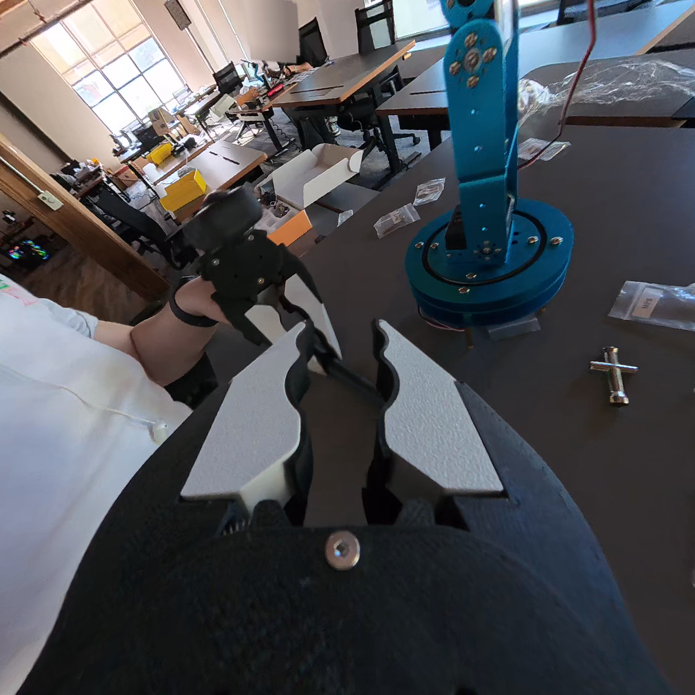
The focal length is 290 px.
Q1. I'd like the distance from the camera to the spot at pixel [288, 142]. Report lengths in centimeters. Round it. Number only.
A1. 440

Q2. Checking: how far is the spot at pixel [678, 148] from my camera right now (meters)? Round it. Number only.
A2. 0.30

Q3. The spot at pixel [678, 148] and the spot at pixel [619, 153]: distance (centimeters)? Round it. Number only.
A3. 5

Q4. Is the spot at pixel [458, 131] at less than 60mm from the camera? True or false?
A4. False

